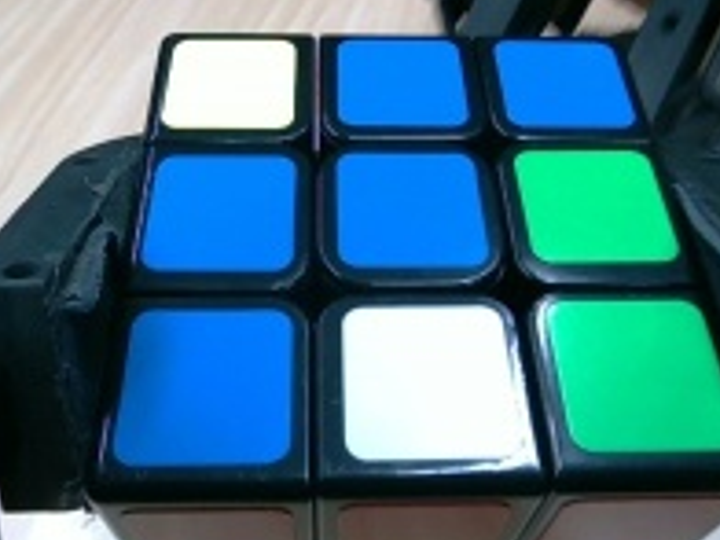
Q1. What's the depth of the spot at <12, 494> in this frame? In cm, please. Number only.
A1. 7.8

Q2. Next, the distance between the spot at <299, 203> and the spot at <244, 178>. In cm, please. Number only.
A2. 0.7

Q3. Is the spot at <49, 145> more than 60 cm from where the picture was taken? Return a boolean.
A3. false

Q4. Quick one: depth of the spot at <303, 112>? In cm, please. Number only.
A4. 9.6

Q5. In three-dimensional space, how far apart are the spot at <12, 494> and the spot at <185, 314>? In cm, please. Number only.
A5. 2.4

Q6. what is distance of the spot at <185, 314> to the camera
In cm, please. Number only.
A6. 8.2

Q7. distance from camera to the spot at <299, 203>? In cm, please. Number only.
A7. 9.0

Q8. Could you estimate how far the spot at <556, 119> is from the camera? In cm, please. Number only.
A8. 9.8

